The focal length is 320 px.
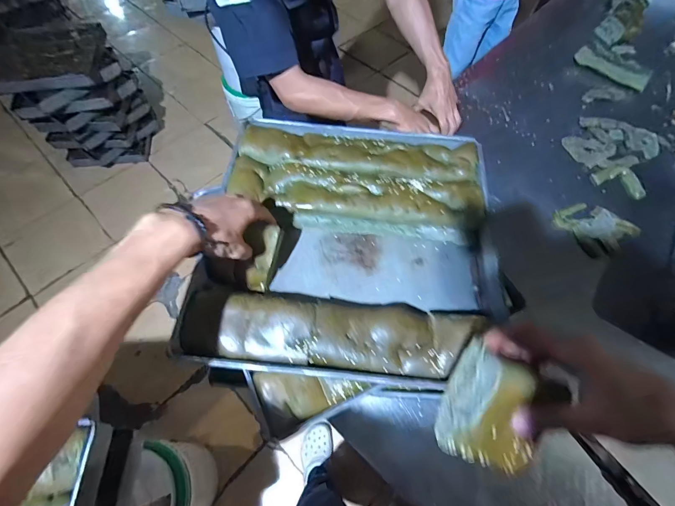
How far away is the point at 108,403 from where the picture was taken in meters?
1.21

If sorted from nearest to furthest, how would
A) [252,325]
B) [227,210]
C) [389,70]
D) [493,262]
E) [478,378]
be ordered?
[478,378] < [227,210] < [252,325] < [493,262] < [389,70]

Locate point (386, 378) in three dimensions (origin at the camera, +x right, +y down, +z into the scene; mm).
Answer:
(60, 151, 387)

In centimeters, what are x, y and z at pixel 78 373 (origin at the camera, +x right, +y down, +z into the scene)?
(-17.9, 8.3, 22.2)

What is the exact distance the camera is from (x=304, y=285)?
48.1cm

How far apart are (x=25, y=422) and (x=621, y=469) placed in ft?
2.35

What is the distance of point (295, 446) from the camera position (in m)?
1.26

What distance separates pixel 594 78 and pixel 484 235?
2.915ft

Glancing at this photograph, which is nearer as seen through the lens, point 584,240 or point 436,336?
point 436,336

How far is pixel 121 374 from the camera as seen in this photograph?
1240 mm

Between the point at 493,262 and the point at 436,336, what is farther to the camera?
the point at 493,262

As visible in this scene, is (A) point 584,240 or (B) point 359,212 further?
(A) point 584,240

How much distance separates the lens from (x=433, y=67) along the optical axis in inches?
29.57

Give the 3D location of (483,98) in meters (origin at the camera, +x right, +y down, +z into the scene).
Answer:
(0.420, -0.446, 0.924)

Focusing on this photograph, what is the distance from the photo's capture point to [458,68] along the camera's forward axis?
168.1cm

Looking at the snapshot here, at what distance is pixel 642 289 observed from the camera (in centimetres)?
63.0

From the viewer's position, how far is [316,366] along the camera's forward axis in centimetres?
38.7

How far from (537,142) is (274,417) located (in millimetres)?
891

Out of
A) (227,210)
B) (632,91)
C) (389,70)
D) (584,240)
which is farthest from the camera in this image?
(389,70)

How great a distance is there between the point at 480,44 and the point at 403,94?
0.92 m

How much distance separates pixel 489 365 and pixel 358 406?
31.0 centimetres

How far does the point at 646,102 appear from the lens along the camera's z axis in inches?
36.38

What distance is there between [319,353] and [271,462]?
1122mm
